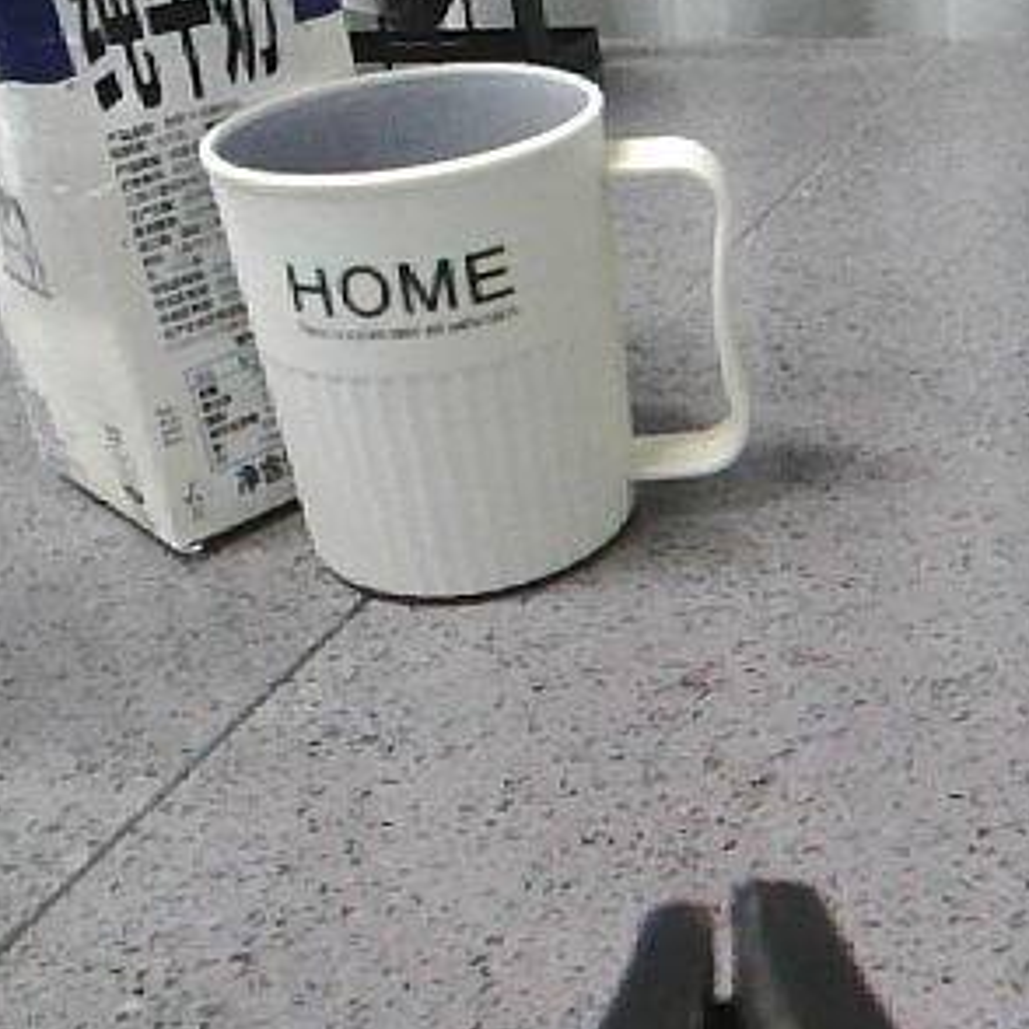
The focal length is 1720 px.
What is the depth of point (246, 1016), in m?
0.27
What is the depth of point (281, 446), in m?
0.40
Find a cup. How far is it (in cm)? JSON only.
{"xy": [414, 215], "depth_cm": 32.5}
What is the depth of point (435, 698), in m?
0.34
